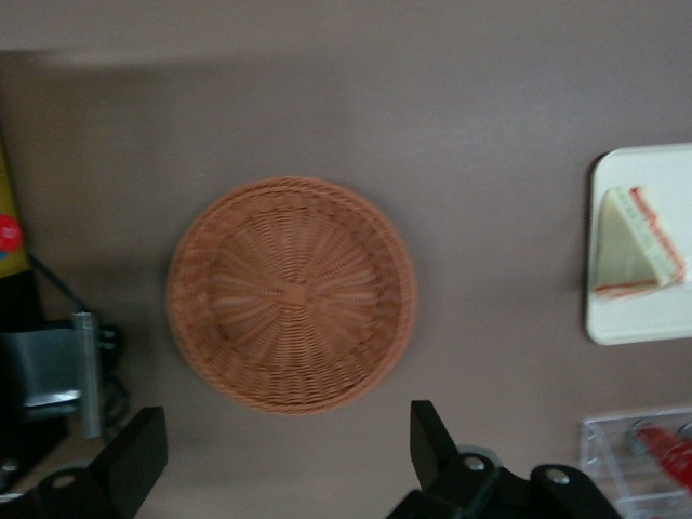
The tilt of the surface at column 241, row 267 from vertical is 89°.
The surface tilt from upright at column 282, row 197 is 30°.
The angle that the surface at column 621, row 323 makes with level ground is 1°.
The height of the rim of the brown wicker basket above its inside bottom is 0.045 metres.
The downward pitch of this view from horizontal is 79°.
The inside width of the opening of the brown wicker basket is 0.274 metres.
